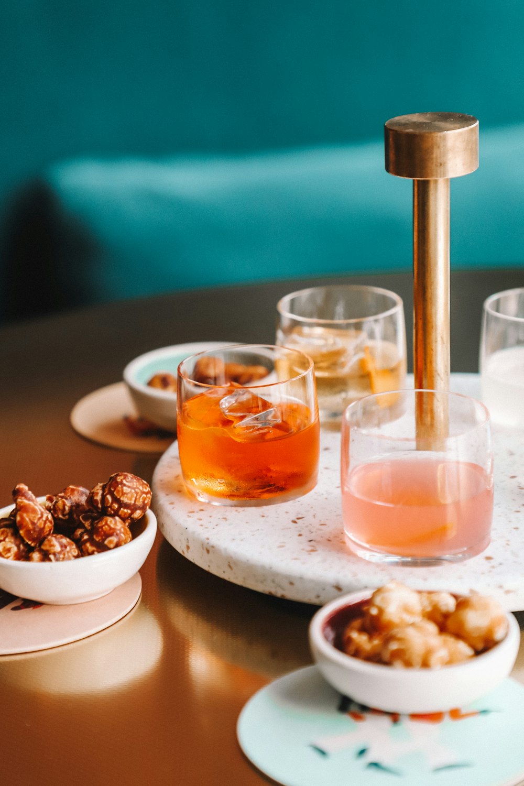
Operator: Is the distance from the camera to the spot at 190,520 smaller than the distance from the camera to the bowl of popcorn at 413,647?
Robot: No
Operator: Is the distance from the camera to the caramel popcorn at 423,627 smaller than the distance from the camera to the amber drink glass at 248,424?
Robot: Yes
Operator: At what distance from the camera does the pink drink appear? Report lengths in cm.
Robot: 74.6
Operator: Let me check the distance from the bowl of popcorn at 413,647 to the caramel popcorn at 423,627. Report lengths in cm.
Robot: 1.6
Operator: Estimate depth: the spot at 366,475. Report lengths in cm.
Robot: 77.0
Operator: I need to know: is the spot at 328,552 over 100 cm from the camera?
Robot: No
